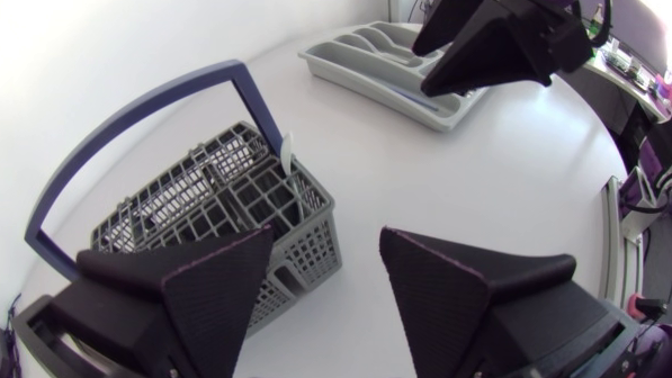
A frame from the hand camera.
range to point [224, 8]: 0.49 m
camera depth of point [386, 28]: 0.58 m
point [402, 331] depth value: 0.22 m
distant one of point [527, 286], point [270, 129]: Point [270, 129]
point [175, 224] z distance from camera: 0.16 m
